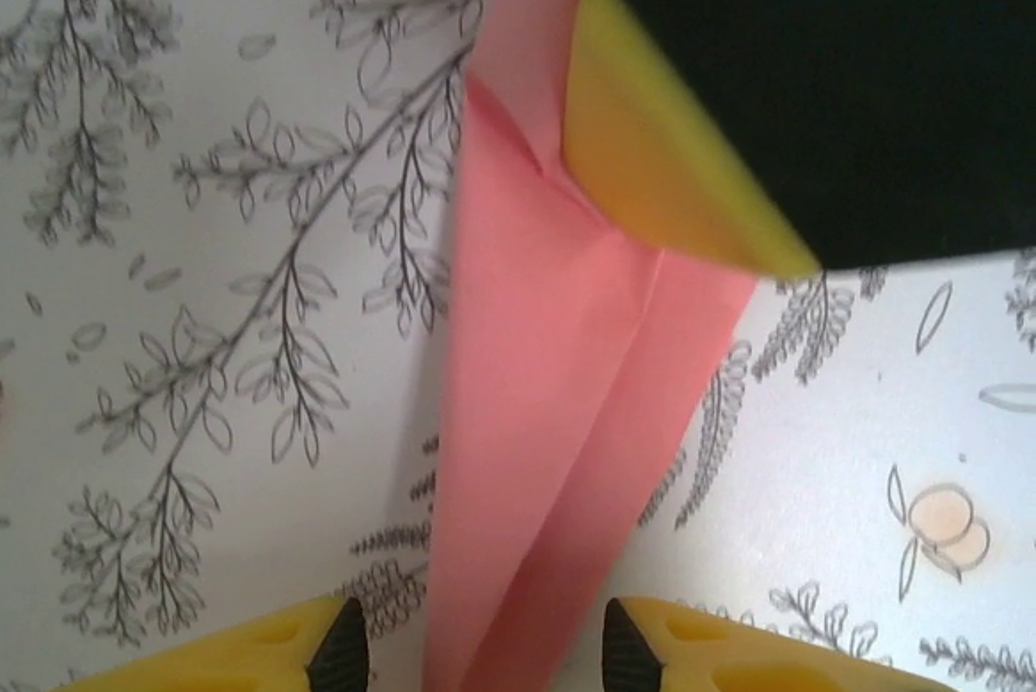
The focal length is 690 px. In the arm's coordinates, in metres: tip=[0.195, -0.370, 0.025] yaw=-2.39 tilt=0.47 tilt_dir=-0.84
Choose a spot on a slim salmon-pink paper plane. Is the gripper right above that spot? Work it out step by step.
Slim salmon-pink paper plane: at (548, 410)
Spot straight below the gripper: (485, 609)
Gap right in the picture ≈ 0.010 m
Gap up in the picture ≈ 0.029 m
Picture right, in the arm's axes = (cos(yaw), sin(yaw)) = (cos(-2.39), sin(-2.39)) = (-0.731, -0.683)
Picture up, in the arm's axes = (-sin(yaw), cos(yaw)) = (0.683, -0.731)
Move = gap right · picture right + gap up · picture up = 0.010 · (-0.731, -0.683) + 0.029 · (0.683, -0.731) = (0.012, -0.028) m
Goal = tip + move = (0.195, -0.370) + (0.012, -0.028) = (0.207, -0.398) m
Length of the move = √(0.012² + (-0.028)²) = 0.030 m
Lined up (within 0.02 m)? 0.030 ≥ 0.02, so no
